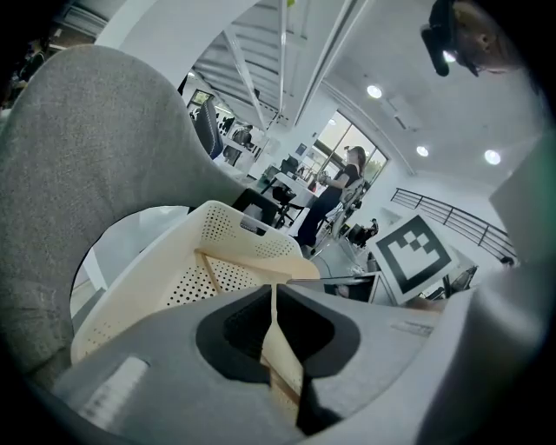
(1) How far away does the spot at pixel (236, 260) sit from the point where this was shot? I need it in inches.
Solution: 13.9 inches
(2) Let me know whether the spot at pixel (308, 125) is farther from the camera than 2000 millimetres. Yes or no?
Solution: yes
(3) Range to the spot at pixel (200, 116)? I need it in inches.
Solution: 14.3 inches
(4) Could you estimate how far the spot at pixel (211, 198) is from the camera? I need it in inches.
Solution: 12.9 inches
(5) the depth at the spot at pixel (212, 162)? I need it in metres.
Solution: 0.289 metres
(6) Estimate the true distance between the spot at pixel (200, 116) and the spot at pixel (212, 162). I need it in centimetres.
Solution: 28.0 centimetres
